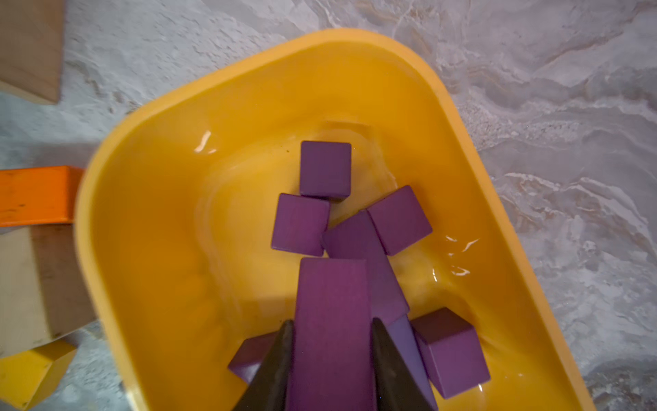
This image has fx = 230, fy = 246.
Would the purple cube at pixel <400, 220> take up more of the picture if it were relocated to the purple brick at pixel <332, 373>'s position? yes
Imagine walking toward the camera from a point far beyond both objects along its line of sight. Which would you reach second, the purple cube at pixel <400, 220> or the purple brick at pixel <332, 373>? the purple brick
